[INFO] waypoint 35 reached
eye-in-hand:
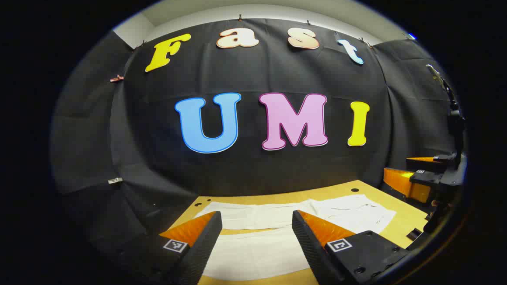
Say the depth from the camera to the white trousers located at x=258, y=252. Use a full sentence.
The white trousers located at x=258, y=252 lie at roughly 333mm from the camera.
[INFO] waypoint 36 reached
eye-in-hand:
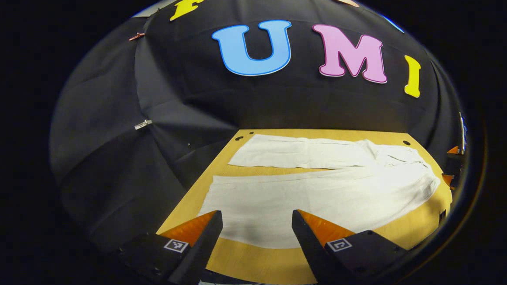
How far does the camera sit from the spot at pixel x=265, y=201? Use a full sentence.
In this image, the depth of the spot at pixel x=265, y=201 is roughly 354mm.
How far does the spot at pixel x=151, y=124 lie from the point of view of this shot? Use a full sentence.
From the look of it, the spot at pixel x=151, y=124 is 669mm from the camera.
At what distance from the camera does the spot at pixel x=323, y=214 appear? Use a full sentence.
From the lens, the spot at pixel x=323, y=214 is about 274mm away.
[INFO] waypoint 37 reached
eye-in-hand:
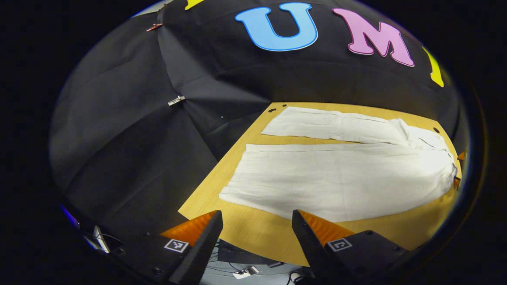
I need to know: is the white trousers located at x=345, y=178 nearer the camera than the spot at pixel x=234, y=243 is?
Nope.
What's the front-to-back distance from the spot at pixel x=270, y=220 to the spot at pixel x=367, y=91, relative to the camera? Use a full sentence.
From the camera, the spot at pixel x=367, y=91 is more distant than the spot at pixel x=270, y=220 by 187mm.
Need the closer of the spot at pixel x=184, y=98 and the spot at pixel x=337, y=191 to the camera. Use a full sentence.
Measured from the camera, the closer of the spot at pixel x=184, y=98 and the spot at pixel x=337, y=191 is the spot at pixel x=337, y=191.
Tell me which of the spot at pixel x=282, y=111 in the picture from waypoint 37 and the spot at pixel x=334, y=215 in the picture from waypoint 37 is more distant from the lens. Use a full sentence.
Out of the spot at pixel x=282, y=111 in the picture from waypoint 37 and the spot at pixel x=334, y=215 in the picture from waypoint 37, the one further from the camera is the spot at pixel x=282, y=111 in the picture from waypoint 37.
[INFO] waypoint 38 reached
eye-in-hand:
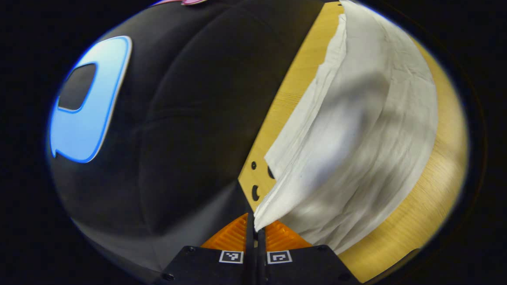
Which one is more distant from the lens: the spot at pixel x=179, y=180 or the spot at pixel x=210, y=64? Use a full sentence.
Checking the spot at pixel x=179, y=180 against the spot at pixel x=210, y=64, the farther from the camera turns out to be the spot at pixel x=179, y=180.
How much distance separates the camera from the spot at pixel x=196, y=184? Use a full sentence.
The camera is separated from the spot at pixel x=196, y=184 by 357mm.
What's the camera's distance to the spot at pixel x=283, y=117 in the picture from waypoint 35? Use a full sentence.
The camera is separated from the spot at pixel x=283, y=117 in the picture from waypoint 35 by 648mm.
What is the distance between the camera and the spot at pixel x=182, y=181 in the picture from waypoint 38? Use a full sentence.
Along the camera's viewing axis, the spot at pixel x=182, y=181 in the picture from waypoint 38 is 323mm out.
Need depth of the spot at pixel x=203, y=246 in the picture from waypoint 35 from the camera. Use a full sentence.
The depth at the spot at pixel x=203, y=246 in the picture from waypoint 35 is 74mm.
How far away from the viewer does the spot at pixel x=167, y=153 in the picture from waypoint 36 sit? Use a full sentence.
From the look of it, the spot at pixel x=167, y=153 in the picture from waypoint 36 is 758mm from the camera.
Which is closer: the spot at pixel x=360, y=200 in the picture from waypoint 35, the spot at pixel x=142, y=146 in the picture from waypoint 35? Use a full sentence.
Of the spot at pixel x=142, y=146 in the picture from waypoint 35 and the spot at pixel x=360, y=200 in the picture from waypoint 35, the one nearer the lens is the spot at pixel x=360, y=200 in the picture from waypoint 35.
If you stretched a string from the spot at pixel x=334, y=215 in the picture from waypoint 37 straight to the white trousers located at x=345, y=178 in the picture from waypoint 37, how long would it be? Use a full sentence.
The distance separating the spot at pixel x=334, y=215 in the picture from waypoint 37 and the white trousers located at x=345, y=178 in the picture from waypoint 37 is roughly 118mm.
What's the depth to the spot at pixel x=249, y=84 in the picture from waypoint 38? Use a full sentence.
The depth at the spot at pixel x=249, y=84 in the picture from waypoint 38 is 311mm.
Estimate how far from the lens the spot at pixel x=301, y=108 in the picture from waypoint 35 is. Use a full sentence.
The spot at pixel x=301, y=108 in the picture from waypoint 35 lies at roughly 639mm from the camera.
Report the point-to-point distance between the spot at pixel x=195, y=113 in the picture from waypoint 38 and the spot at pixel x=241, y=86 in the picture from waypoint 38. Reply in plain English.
Straight-line distance, the spot at pixel x=195, y=113 in the picture from waypoint 38 to the spot at pixel x=241, y=86 in the picture from waypoint 38: 127mm.
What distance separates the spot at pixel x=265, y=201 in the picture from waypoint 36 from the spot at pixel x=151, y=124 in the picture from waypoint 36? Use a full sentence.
The Euclidean distance from the spot at pixel x=265, y=201 in the picture from waypoint 36 to the spot at pixel x=151, y=124 in the picture from waypoint 36 measures 777mm.
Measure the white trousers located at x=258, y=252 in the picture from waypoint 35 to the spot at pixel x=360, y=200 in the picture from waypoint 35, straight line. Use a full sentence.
The distance separating the white trousers located at x=258, y=252 in the picture from waypoint 35 and the spot at pixel x=360, y=200 in the picture from waypoint 35 is roughly 585mm.
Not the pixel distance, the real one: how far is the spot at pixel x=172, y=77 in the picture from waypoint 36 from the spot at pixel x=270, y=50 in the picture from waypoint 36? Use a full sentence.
In the real scene, the spot at pixel x=172, y=77 in the picture from waypoint 36 and the spot at pixel x=270, y=50 in the picture from waypoint 36 are separated by 545mm, point to point.
